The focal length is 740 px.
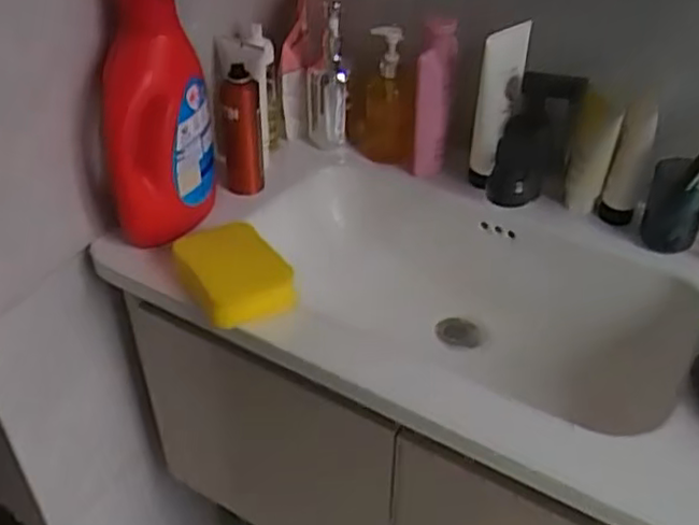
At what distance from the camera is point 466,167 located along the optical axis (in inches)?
39.12

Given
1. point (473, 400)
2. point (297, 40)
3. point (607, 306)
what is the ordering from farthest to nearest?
point (297, 40) > point (607, 306) > point (473, 400)

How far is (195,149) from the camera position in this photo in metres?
0.827

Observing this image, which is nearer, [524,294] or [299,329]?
[299,329]

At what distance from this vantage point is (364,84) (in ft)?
3.176

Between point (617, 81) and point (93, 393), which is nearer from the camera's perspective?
point (617, 81)

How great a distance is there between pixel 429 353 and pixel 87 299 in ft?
1.385

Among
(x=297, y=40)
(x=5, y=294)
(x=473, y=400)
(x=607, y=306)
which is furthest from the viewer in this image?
(x=297, y=40)

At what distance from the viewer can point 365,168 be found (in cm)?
99.0

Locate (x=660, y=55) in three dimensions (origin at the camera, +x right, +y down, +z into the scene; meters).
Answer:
(0.347, -0.231, 0.824)

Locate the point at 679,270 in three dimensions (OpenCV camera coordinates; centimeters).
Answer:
(38.0, 0.9, 85.2)

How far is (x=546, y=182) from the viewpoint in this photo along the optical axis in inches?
36.49

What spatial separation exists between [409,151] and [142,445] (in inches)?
22.38

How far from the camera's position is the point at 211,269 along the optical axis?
0.781m

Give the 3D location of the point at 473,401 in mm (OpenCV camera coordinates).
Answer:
(119, 134, 709)

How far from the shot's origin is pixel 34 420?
0.916 meters

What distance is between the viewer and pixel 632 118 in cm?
84.2

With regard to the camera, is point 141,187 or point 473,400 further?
point 141,187

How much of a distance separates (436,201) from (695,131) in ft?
1.015

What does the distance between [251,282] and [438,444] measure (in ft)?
0.828

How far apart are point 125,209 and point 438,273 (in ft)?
1.293

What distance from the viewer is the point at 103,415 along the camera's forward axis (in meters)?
0.993

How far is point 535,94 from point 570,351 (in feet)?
1.013
